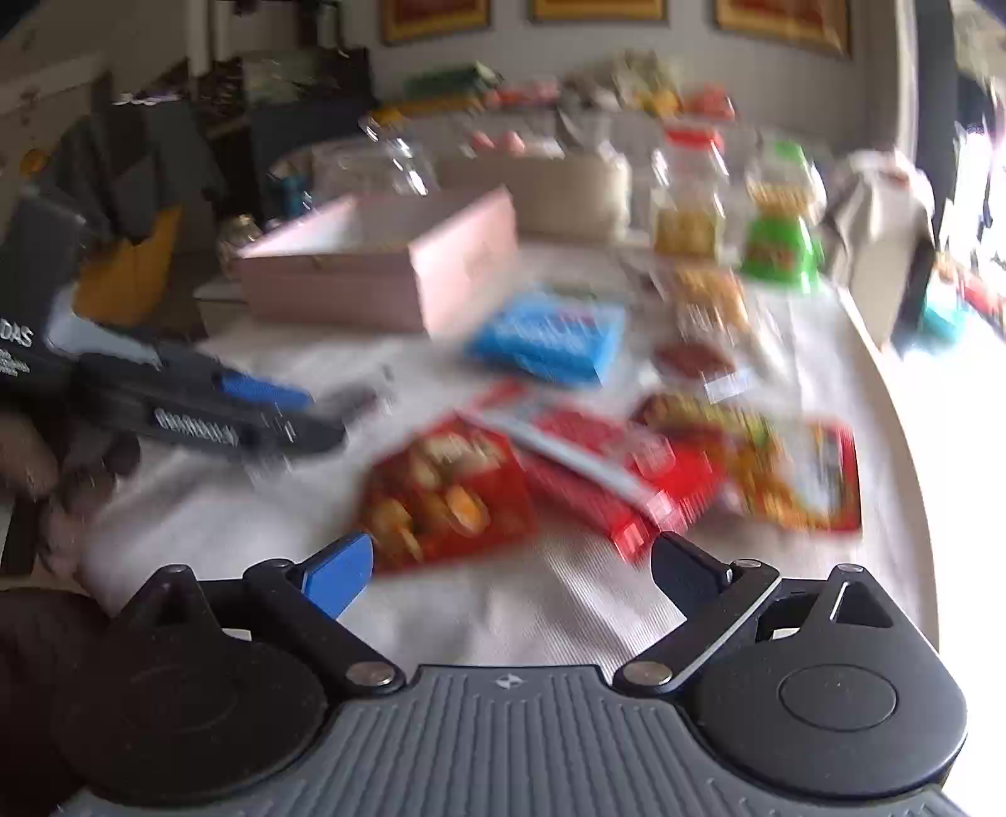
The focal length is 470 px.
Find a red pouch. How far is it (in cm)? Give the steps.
Location: (440, 489)
Endpoints: (354, 524), (519, 467)
Size in the image = sqrt((519 - 354)**2 + (524 - 467)**2) = 175 px
Physical size ~ 7.8 cm
Depth = focal length * physical size / size in the image = 470 * 7.8 / 175 = 20.9 cm
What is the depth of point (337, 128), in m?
2.00
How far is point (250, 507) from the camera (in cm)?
20.5
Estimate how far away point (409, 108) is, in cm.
204.1
